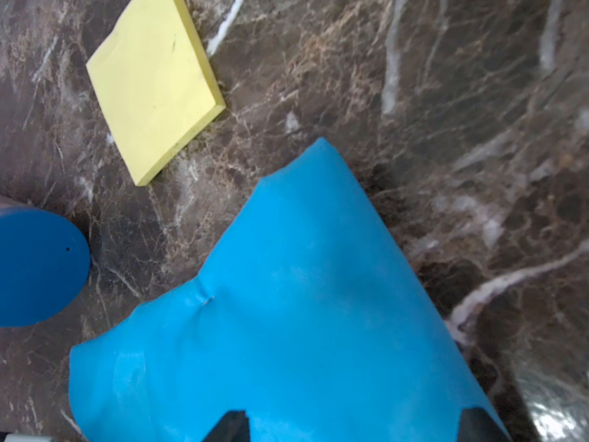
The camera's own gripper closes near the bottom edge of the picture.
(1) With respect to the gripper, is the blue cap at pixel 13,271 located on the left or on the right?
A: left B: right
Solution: A
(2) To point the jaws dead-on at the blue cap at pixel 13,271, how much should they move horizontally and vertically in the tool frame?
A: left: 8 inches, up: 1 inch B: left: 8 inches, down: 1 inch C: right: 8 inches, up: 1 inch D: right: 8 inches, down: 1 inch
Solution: B
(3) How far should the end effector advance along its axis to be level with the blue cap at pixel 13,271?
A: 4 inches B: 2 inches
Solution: A
